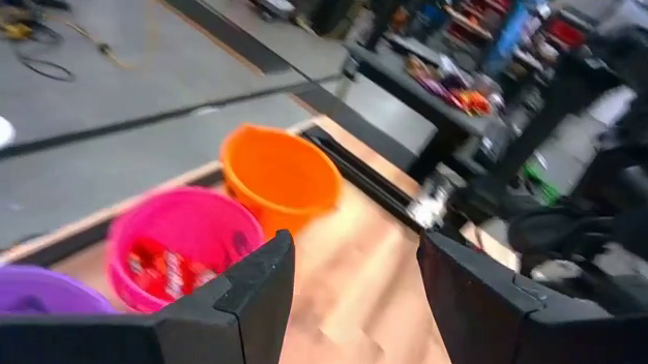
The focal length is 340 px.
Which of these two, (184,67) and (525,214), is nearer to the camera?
(525,214)

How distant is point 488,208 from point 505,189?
0.159 feet

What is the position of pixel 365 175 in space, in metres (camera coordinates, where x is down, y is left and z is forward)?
(-0.015, -0.094, 0.748)

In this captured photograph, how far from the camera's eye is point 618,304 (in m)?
0.306

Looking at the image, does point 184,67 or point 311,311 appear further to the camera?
point 184,67

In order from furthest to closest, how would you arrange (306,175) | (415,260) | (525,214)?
1. (415,260)
2. (306,175)
3. (525,214)

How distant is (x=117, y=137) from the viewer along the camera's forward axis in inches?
65.85

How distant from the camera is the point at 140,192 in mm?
1485

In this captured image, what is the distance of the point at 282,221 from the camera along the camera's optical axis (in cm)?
40.8

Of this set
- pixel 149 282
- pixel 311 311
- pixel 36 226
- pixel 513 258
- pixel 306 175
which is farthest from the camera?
pixel 36 226

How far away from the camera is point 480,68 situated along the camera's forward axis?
95.3 cm

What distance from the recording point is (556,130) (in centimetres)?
54.4

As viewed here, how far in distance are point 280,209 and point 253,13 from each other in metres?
4.048

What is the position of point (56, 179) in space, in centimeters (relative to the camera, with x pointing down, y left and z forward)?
(-1.1, 109.0, 136.5)

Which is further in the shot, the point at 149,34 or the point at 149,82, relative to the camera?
the point at 149,34

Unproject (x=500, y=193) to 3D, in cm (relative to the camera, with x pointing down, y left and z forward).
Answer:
(2.2, -32.1, 60.2)

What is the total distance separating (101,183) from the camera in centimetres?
144.1

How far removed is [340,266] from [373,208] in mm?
187

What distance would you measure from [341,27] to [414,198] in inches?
157.16

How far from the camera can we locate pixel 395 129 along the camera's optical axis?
3152mm

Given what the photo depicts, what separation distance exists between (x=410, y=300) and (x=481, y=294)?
0.516 metres

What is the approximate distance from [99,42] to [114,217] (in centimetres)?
235.3

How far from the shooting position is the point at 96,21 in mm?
2378
